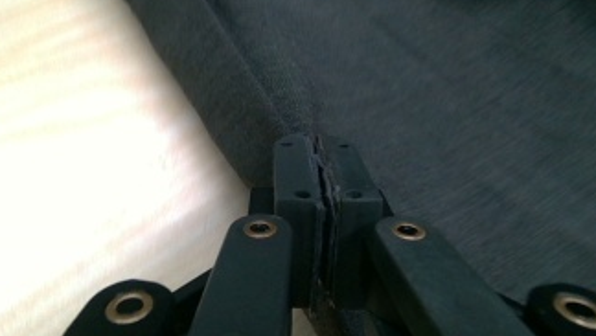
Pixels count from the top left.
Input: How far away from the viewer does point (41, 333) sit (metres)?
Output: 0.109 metres
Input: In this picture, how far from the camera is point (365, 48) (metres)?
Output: 0.175 metres
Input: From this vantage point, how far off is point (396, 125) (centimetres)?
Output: 16.2 centimetres
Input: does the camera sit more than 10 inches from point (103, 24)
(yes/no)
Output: No
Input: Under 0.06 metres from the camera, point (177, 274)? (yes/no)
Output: No
